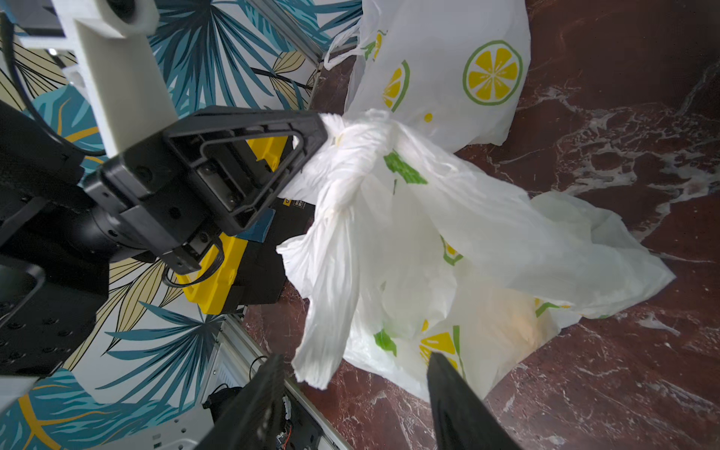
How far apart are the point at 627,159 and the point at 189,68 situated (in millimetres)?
738

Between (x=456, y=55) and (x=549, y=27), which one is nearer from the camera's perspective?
(x=456, y=55)

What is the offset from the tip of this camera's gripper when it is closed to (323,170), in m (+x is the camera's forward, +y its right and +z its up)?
(0.057, -0.019, 0.079)

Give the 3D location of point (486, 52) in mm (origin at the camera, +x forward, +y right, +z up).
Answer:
(296, 155, 185)

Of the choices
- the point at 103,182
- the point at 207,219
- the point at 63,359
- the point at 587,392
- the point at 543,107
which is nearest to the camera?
the point at 103,182

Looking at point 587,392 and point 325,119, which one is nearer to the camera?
point 325,119

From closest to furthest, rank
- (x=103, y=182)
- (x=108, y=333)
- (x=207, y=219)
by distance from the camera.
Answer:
(x=103, y=182) < (x=207, y=219) < (x=108, y=333)

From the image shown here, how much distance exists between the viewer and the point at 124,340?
0.546 metres

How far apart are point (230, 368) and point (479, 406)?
0.718 m

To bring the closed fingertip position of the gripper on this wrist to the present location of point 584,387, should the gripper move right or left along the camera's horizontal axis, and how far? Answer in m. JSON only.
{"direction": "right", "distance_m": 0.231}

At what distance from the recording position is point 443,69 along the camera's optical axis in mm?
322

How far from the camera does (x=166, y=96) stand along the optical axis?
145 millimetres

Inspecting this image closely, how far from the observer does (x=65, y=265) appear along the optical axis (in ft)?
0.548

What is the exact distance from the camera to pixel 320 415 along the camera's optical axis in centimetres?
43.8

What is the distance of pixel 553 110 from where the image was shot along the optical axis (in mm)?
325

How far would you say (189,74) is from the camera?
540 millimetres

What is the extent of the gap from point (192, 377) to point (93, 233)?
684mm

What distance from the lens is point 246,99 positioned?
2.083ft

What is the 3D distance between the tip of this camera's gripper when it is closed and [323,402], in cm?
42.6

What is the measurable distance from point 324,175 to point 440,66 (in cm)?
26.7

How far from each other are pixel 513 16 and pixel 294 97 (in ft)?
1.901

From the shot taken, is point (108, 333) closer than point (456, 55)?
No

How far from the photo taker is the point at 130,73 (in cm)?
12.8

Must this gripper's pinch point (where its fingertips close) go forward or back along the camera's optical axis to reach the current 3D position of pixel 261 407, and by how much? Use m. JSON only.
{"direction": "back", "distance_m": 0.022}

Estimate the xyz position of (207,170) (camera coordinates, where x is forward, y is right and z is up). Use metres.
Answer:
(0.143, -0.083, 0.027)

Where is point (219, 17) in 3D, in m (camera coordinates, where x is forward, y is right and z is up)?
(0.563, -0.299, 0.425)

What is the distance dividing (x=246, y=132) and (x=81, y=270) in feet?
0.507
